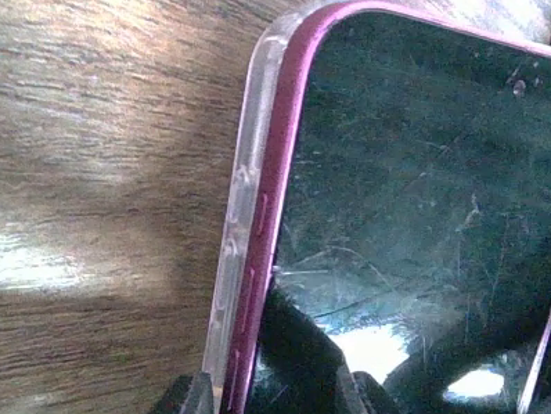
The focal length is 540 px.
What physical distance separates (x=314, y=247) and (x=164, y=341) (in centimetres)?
3.3

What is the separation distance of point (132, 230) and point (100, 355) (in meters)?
0.021

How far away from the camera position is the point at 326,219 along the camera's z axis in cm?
8.7

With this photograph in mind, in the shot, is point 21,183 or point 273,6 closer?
point 21,183

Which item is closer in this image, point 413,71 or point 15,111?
point 15,111

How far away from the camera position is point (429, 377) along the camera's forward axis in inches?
4.29

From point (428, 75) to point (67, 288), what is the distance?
0.066 m

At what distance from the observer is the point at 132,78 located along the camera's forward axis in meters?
0.078

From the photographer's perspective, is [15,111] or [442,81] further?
[442,81]

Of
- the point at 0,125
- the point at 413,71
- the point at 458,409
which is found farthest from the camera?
the point at 458,409

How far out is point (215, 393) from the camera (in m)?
0.093

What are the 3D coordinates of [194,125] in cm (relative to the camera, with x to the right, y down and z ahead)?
(-1.3, -1.4, 9.0)

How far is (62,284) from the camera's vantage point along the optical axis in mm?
78

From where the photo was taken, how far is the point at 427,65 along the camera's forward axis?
8.8 cm

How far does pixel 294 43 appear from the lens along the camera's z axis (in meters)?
0.080

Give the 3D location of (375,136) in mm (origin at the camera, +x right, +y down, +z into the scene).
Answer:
(16, -11, 88)

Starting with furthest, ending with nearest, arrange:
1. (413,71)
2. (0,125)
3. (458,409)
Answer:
(458,409) > (413,71) > (0,125)

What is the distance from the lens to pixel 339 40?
0.263 ft

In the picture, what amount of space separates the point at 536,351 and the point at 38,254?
10.7 cm

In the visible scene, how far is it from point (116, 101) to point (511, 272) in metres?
0.084

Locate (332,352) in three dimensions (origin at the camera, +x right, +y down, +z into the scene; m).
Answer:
(0.010, 0.025, 0.095)

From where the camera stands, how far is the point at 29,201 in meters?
0.071
